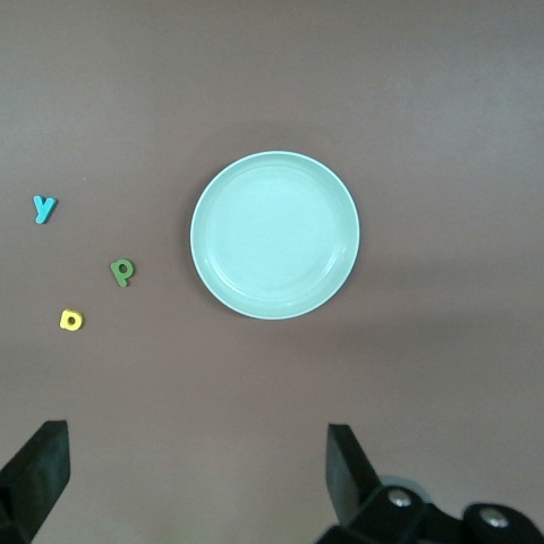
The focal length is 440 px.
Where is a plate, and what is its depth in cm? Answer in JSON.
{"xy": [274, 229], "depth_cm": 53.3}
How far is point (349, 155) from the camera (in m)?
0.521
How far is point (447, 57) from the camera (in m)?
0.500
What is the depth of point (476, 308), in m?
0.565
